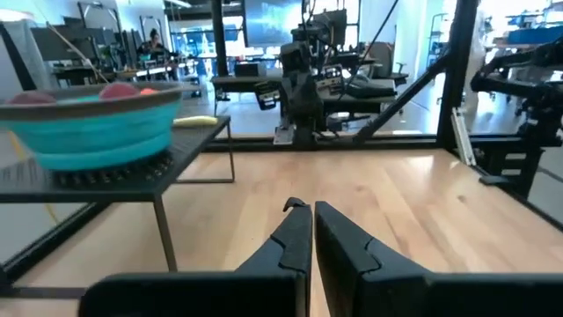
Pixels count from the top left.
Which is closest to the camera between the spot at (148, 17) and the spot at (406, 161)?
A) the spot at (148, 17) B) the spot at (406, 161)
B)
Which is the more faraway one, the spot at (201, 47) or the spot at (34, 133)?
A) the spot at (201, 47) B) the spot at (34, 133)
A)
What is the Euclidean distance between the spot at (113, 49) and the spot at (148, 17)?
A) 47 centimeters B) 74 centimeters
B)
Tell which is farther away: the spot at (113, 49) or the spot at (98, 207).
A) the spot at (113, 49) B) the spot at (98, 207)
A)
Depth to the spot at (340, 165), please.
A) 38 centimeters B) 65 centimeters C) 13 centimeters D) 22 centimeters
B)
how far the spot at (98, 207) from the spot at (406, 161)
A) 63 centimeters B) 42 centimeters
A)
